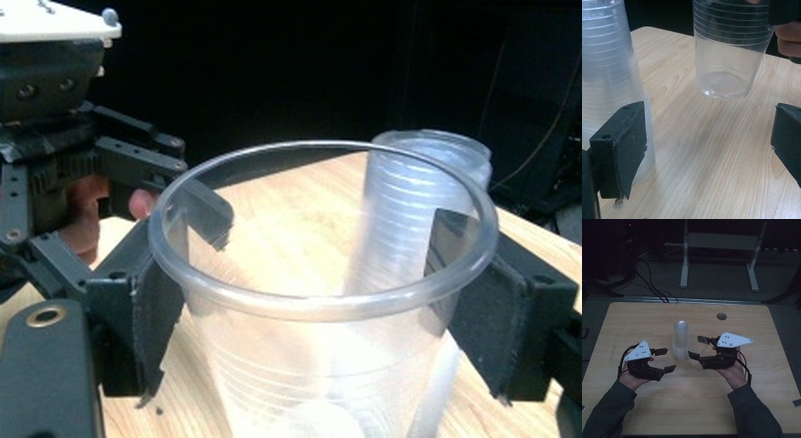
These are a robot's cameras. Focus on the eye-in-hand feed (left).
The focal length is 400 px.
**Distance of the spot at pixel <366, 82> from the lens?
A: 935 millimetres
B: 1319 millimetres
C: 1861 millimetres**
B

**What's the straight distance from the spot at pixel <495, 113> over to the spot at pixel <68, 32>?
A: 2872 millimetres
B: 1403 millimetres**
B

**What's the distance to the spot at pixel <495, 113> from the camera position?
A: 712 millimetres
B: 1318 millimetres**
B

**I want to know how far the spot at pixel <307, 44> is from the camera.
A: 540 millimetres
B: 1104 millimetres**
B

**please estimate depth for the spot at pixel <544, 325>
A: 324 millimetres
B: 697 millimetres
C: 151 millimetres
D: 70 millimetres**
D

